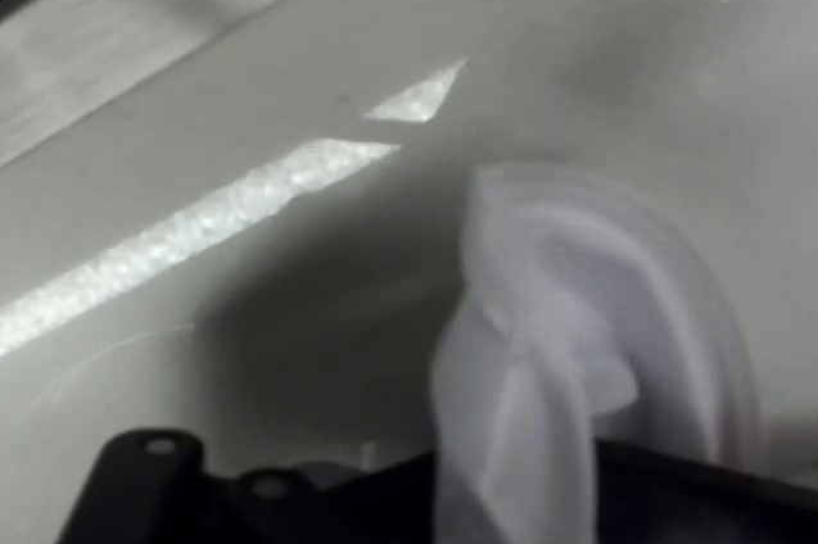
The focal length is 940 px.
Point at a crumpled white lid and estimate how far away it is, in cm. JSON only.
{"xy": [537, 341], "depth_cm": 13.9}
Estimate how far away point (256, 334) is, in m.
0.144
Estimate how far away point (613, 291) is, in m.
0.138
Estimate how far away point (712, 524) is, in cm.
11.5
